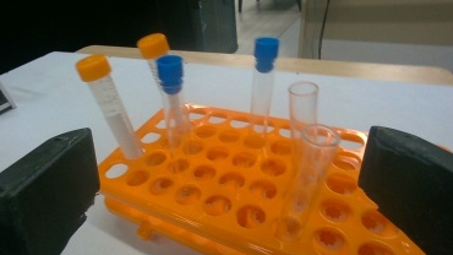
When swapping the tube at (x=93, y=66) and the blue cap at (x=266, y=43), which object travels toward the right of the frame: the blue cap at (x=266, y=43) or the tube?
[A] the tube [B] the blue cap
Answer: A
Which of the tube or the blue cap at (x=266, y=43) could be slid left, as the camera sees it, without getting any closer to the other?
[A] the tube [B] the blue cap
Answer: A
